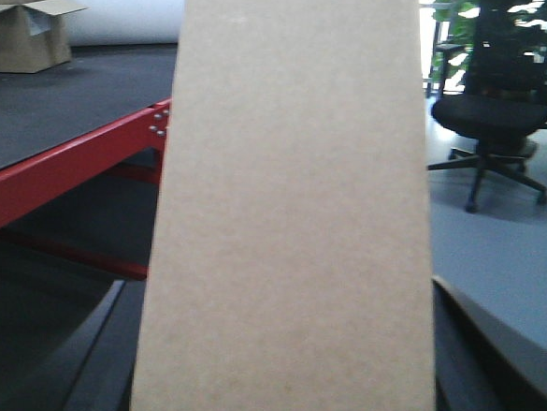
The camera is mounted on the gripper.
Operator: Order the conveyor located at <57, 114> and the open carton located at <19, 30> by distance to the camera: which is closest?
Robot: conveyor
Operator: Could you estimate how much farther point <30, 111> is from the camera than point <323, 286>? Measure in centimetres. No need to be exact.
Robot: 122
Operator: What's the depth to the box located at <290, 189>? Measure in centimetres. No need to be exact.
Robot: 8
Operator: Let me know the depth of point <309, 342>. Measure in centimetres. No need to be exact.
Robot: 8
